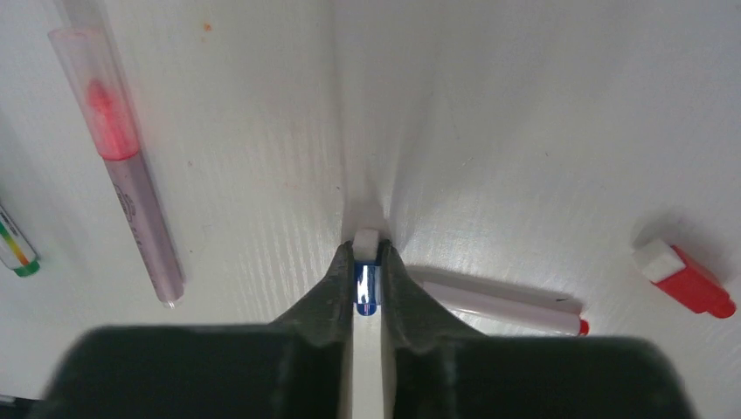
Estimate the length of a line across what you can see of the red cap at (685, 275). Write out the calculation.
Actual size ~ 1.5 cm
Edge pixels: (669, 296), (696, 262)
Size in the image = sqrt((696 - 669)**2 + (296 - 262)**2) = 43 px
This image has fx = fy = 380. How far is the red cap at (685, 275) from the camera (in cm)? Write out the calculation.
Depth = focal length * actual size / size in the image = 380 * 1.5 / 43 = 13.3 cm
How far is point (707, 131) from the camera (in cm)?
10.7
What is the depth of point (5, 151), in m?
0.142
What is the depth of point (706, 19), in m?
0.091
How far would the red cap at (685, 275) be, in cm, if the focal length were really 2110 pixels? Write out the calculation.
Depth = focal length * actual size / size in the image = 2110 * 1.5 / 43 = 73.6 cm
